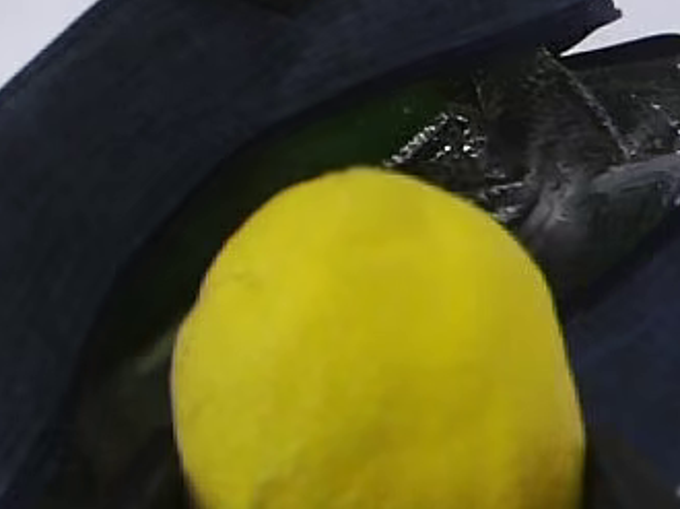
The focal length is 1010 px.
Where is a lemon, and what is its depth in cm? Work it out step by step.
Location: (378, 417)
Opposite edges: (191, 498), (583, 454)
Apparent size = √((583 − 191)² + (498 − 454)²) = 394 px
Real size ≈ 4.2 cm
Depth = focal length × real size ÷ apparent size = 1010 × 4.2 ÷ 394 = 10.8 cm
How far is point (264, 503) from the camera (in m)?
0.098
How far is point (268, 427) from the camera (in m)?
0.098
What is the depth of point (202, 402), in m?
0.103
